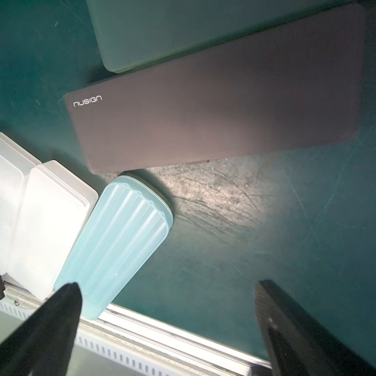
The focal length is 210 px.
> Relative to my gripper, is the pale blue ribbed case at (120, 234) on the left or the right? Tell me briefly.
Left, as far as I can tell.
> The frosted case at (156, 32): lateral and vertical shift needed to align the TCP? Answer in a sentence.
Translate 6 millimetres left and 107 millimetres up.
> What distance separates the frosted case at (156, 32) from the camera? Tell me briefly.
Roughly 137 millimetres.
